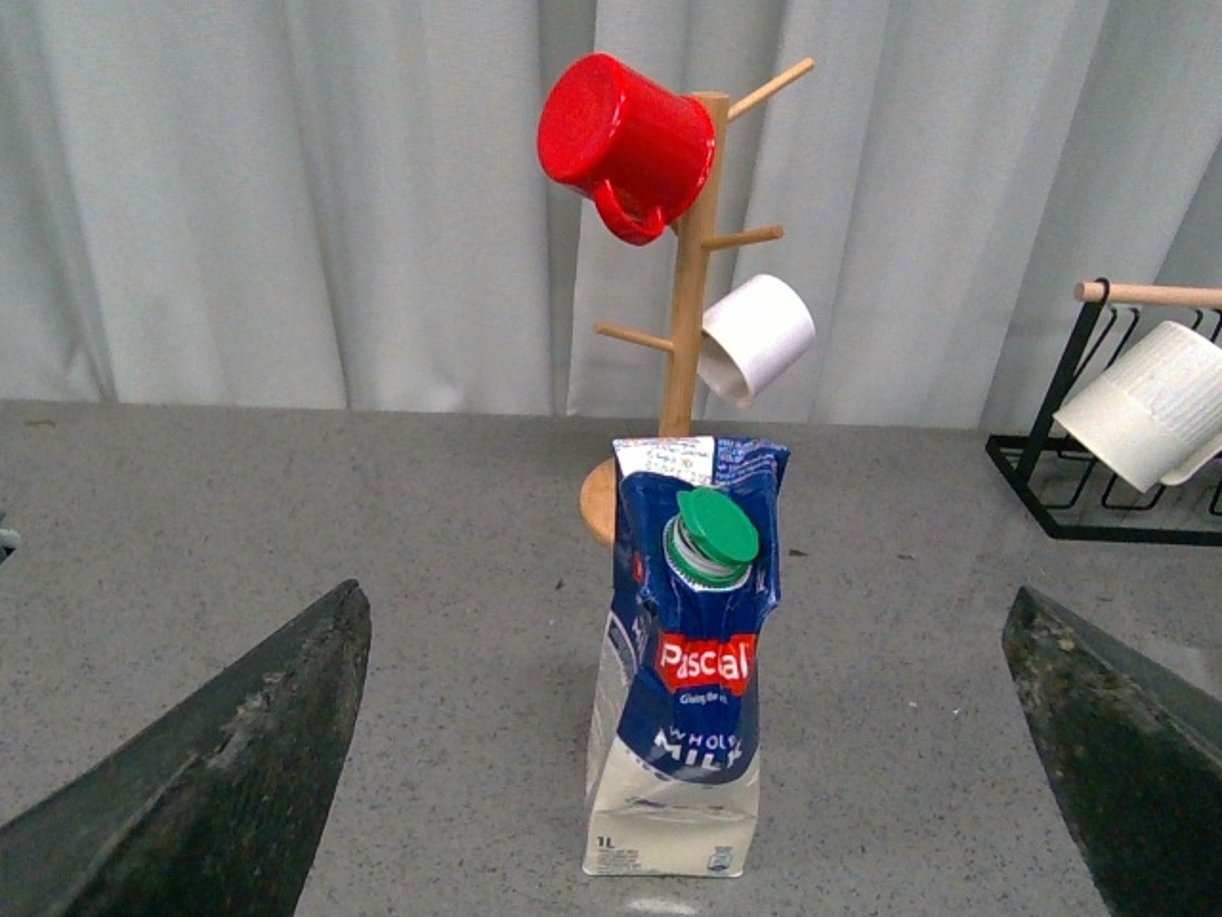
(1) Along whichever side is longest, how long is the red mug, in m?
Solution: 0.094m
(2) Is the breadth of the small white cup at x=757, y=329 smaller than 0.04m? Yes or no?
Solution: no
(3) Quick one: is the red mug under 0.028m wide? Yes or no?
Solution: no
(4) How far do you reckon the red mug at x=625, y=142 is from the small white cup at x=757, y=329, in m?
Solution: 0.171m
